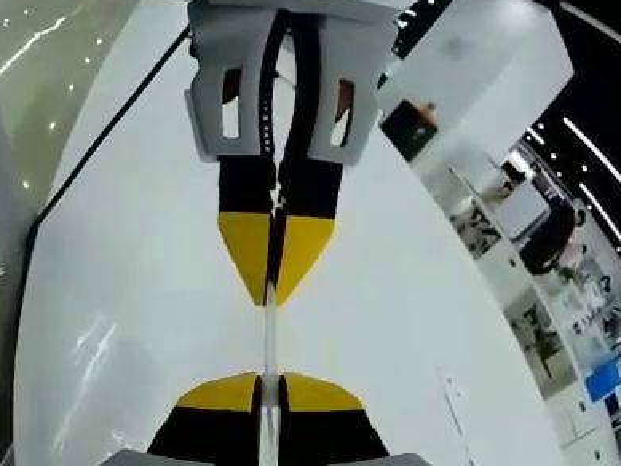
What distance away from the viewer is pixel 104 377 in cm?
21.6

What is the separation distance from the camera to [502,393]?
0.627 m

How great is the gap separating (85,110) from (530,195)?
8.780 feet

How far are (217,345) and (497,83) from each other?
2.810 metres

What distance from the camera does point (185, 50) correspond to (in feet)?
2.459

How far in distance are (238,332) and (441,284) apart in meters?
0.577

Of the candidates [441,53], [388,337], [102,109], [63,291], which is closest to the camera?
[63,291]

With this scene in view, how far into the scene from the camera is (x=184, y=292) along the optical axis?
0.323 metres

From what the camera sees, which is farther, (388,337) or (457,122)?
(457,122)

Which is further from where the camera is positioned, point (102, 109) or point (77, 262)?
point (102, 109)

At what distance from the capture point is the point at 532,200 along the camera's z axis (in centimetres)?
215.6

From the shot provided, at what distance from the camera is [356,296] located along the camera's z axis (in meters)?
0.515

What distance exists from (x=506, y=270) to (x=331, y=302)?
2.379m

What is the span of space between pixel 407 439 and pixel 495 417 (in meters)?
0.323

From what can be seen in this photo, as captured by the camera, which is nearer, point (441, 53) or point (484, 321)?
point (484, 321)

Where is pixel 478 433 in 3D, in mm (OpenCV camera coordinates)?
(311, 359, 479)

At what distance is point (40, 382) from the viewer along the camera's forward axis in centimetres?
17.5

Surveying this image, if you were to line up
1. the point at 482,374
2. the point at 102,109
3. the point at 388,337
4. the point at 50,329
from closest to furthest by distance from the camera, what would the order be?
the point at 50,329
the point at 102,109
the point at 388,337
the point at 482,374

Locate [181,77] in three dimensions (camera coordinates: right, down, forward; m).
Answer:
(-0.269, -0.331, 0.629)

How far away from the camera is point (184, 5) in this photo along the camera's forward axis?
3.561 ft

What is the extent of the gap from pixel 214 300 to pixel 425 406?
13.73 inches

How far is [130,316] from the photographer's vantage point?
0.266m

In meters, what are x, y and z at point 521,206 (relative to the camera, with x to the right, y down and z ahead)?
(1.604, -0.170, 2.212)
